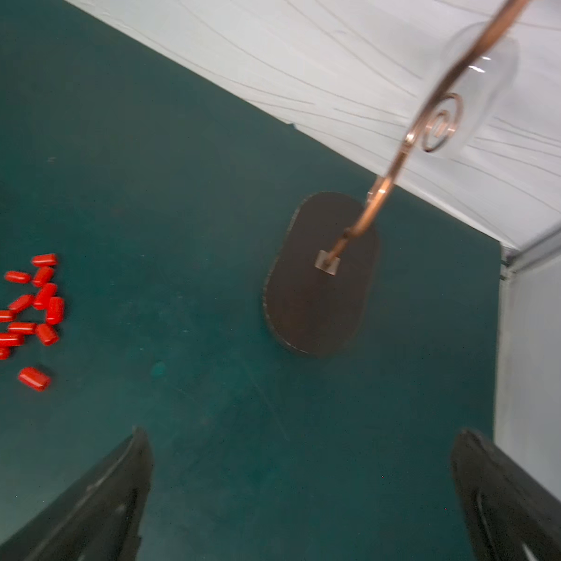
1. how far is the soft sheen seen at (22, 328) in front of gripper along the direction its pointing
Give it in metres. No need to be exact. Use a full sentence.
The fingertips would come level with the soft sheen seen at (22, 328) after a forward move of 0.19 m.
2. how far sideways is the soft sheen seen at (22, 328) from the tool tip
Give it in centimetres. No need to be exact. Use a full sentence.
The side-to-side move that centers the gripper on the soft sheen seen at (22, 328) is 27 cm left.
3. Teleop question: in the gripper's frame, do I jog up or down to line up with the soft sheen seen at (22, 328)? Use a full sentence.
In gripper coordinates, pointing straight at the soft sheen seen at (22, 328) requires the gripper to move down.
